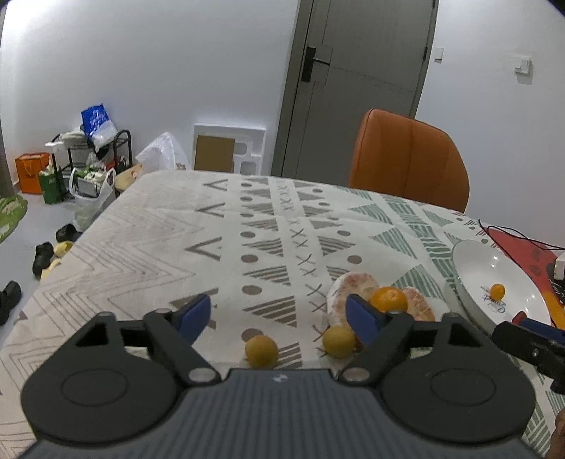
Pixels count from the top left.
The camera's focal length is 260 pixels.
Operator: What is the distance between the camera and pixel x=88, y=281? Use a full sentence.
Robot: Seen from the camera, pixel x=88, y=281 lies at a depth of 212 mm.
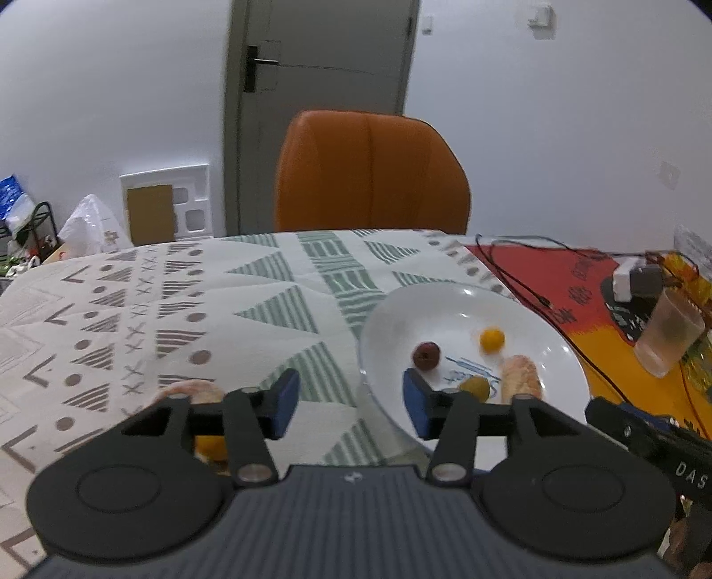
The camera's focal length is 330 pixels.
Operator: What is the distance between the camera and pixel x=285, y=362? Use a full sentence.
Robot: Seen from the camera, pixel x=285, y=362 lies at a depth of 258 mm.
